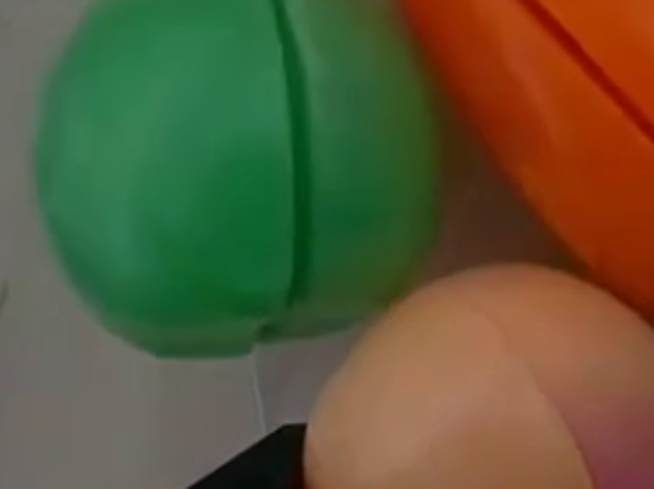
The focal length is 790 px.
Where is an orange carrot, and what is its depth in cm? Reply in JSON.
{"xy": [647, 110], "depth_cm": 7.1}
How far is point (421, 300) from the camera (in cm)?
9.0
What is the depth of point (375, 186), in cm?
8.2
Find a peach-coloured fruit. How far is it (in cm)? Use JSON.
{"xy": [489, 473], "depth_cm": 8.0}
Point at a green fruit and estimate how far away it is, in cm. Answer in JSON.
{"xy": [237, 159], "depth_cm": 7.6}
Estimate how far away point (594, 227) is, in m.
0.079
